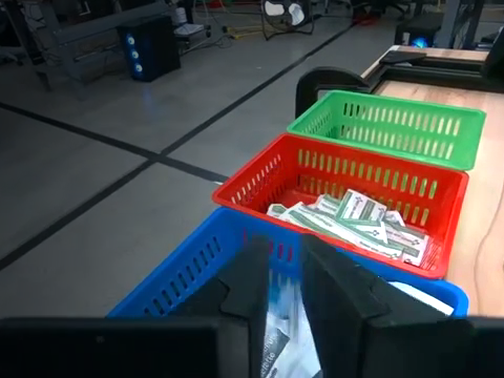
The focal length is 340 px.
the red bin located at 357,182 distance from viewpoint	0.29 meters
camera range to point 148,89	3.15 meters
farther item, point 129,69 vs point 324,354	point 129,69
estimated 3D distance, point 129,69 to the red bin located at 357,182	3.53 meters
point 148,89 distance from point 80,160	1.20 meters
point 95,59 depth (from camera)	3.31 meters
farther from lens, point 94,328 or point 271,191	point 271,191
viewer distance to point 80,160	2.21 meters
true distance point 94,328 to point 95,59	3.83 meters
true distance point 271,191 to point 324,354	0.23 meters
